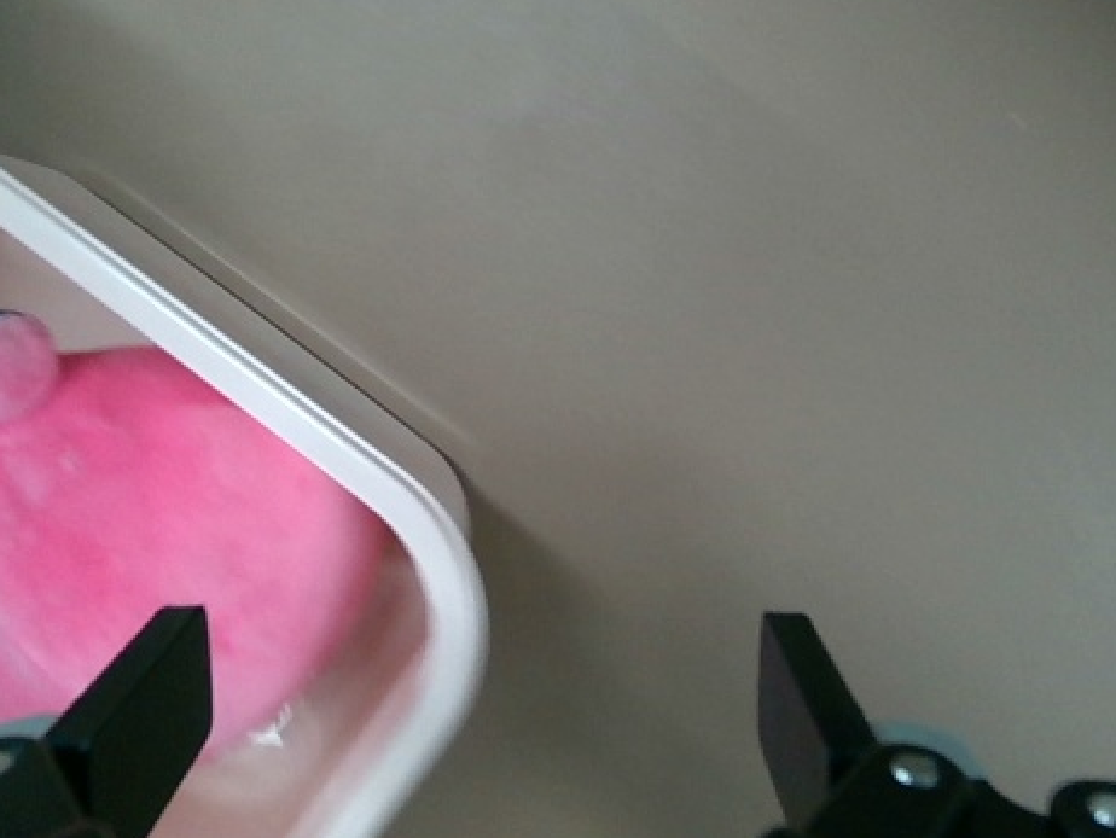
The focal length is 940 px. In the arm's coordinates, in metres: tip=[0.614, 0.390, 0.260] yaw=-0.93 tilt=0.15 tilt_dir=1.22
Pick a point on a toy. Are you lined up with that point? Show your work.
Toy: at (64, 496)
Going straight down, the gripper lands at: (576, 434)
Error right in the image ≈ -0.163 m
Error up in the image ≈ -0.002 m
Image right, in the arm's axes = (cos(yaw), sin(yaw)) = (cos(-0.93), sin(-0.93)) = (0.598, -0.802)
Image up, in the arm's axes = (-sin(yaw), cos(yaw)) = (0.802, 0.598)
Move = error right * image right + error up * image up = -0.163 * (0.598, -0.802) + (-0.002) * (0.802, 0.598) = (-0.099, 0.130) m
Target = tip + move = (0.614, 0.390) + (-0.099, 0.130) = (0.515, 0.520) m
Length of the move = sqrt((-0.099)^2 + 0.130^2) = 0.163 m
Lined up (within 0.02 m)? 0.163 >= 0.02, so no
